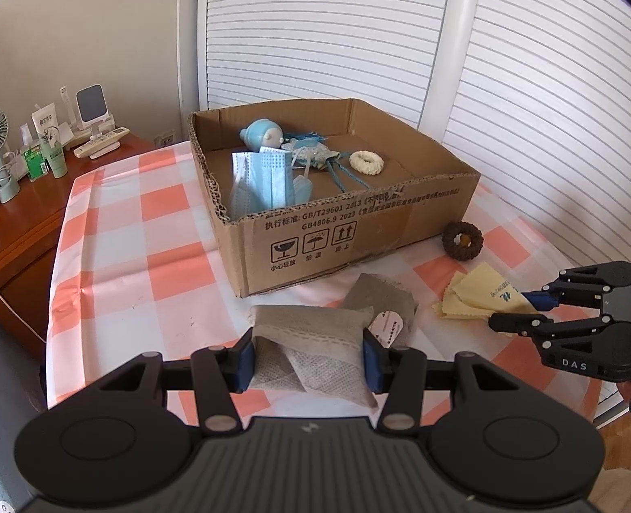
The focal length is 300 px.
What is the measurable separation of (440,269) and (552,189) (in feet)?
1.129

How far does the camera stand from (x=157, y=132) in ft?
2.788

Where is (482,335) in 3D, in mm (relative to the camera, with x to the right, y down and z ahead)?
(144, 67, 226)

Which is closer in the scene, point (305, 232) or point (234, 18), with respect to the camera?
point (305, 232)

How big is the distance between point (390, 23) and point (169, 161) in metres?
0.475

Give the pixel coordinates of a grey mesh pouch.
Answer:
(310, 339)

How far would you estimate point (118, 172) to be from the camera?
1.141 feet

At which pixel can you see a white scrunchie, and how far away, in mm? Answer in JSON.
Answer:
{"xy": [368, 162], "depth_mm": 368}

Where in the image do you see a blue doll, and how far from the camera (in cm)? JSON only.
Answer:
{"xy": [264, 134], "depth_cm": 34.3}

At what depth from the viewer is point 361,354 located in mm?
123

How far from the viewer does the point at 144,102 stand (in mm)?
747

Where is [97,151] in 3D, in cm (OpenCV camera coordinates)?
(-46.5, -23.0, 49.8)

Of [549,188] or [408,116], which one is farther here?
[408,116]

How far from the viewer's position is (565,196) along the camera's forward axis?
1.278 feet

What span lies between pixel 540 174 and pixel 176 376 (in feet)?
1.872

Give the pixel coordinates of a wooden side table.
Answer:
(25,217)

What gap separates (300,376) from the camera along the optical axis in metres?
0.129

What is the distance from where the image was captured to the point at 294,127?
0.412 metres

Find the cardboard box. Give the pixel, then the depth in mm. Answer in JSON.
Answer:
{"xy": [354, 241], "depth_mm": 244}

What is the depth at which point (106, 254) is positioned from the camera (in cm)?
24.4

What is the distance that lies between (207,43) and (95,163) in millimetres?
546

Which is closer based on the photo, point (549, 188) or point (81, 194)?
point (81, 194)
